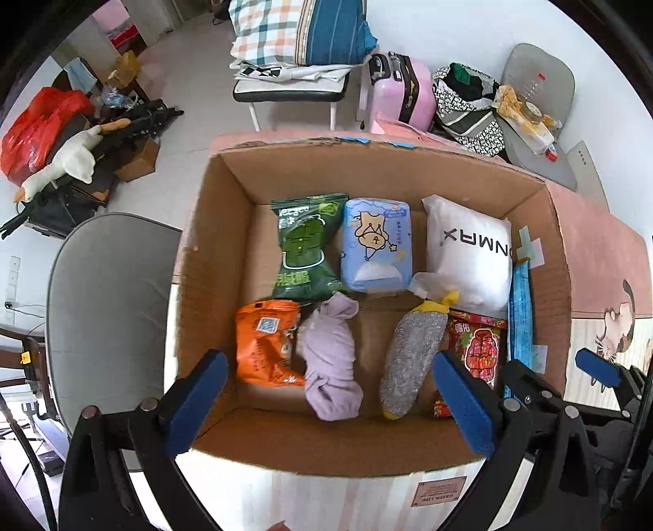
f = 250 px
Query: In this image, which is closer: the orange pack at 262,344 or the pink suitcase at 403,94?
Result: orange pack
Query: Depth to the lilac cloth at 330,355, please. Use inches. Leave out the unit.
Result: 8.4
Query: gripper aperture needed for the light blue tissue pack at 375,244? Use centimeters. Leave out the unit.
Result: 7.3
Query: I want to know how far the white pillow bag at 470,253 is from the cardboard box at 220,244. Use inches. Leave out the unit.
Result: 9.3
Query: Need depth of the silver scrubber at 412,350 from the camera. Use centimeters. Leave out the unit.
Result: 21.3
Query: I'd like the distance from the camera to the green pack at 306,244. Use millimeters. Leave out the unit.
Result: 228
